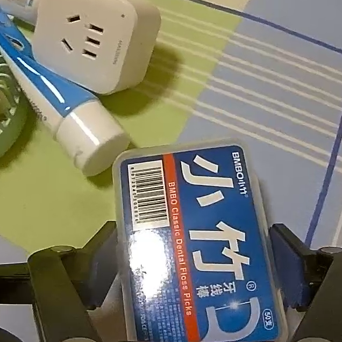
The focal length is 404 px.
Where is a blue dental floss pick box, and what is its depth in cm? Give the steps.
Pixel: (197, 241)
Edge pixels: (119, 253), (268, 239)
Size in pixels = √((268 − 119)² + (253 − 239)²) = 150 px
Real size ≈ 4.8 cm
Depth = focal length × real size / size in pixels = 404 × 4.8 / 150 = 12.9 cm
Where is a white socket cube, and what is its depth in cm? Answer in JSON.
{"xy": [96, 35], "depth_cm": 18.1}
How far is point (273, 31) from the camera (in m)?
0.23
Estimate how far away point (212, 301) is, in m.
0.12
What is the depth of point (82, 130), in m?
0.17
